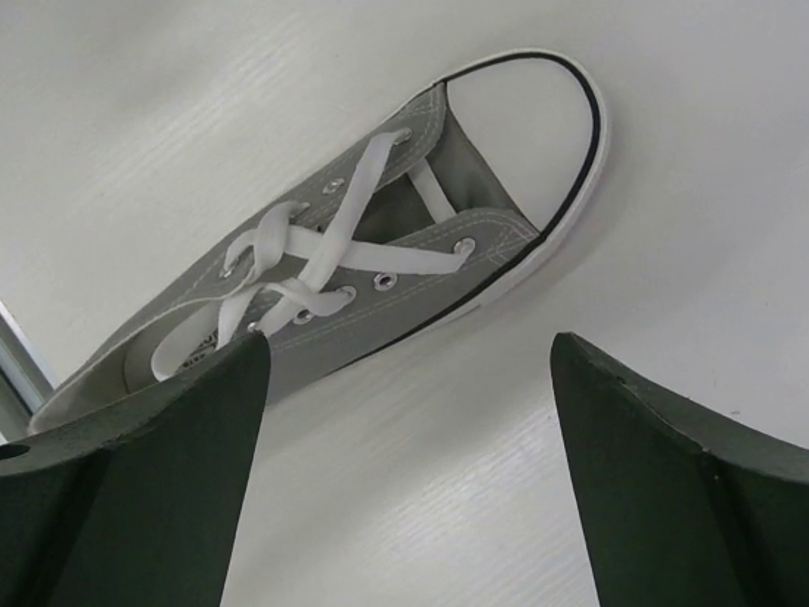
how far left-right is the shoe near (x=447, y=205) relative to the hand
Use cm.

right 1.3

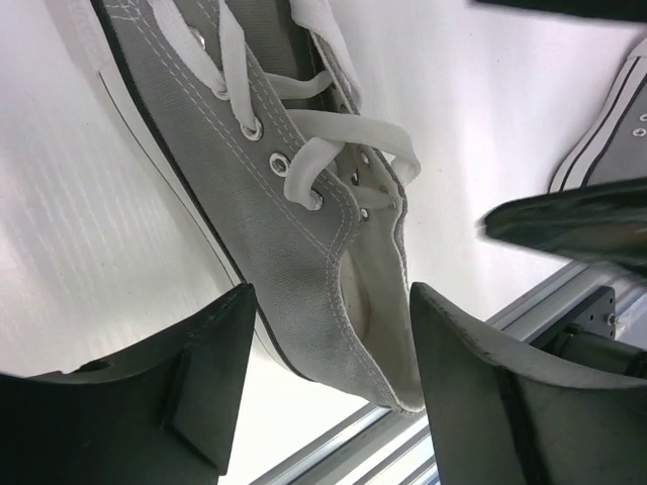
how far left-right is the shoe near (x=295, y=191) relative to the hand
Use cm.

left 1.2

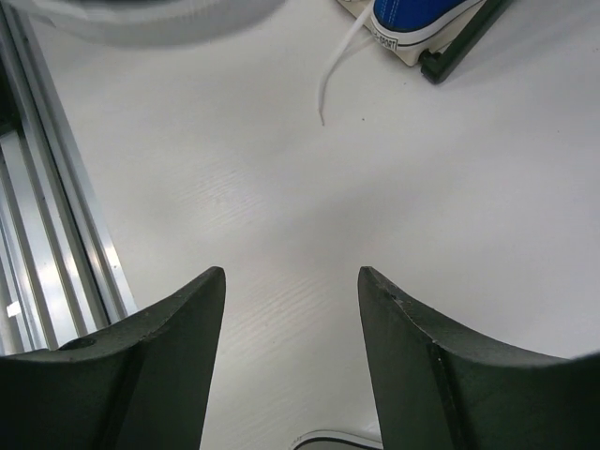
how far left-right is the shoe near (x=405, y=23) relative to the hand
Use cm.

right 10.6

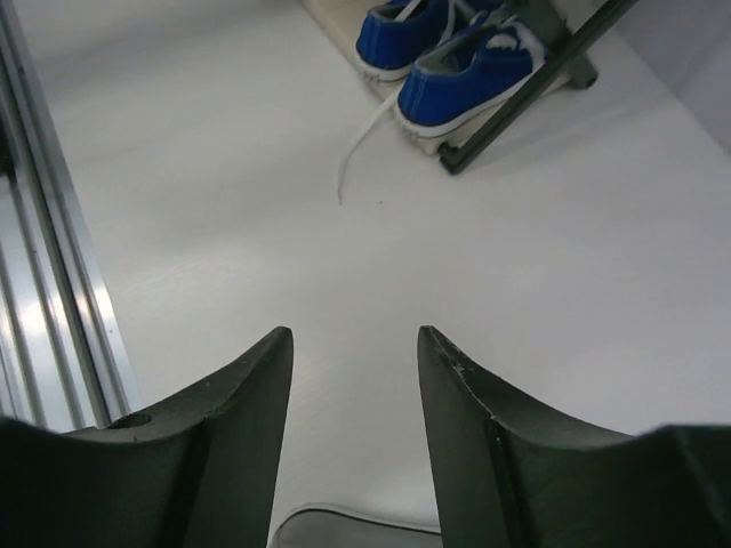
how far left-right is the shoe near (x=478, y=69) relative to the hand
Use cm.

right 11.8

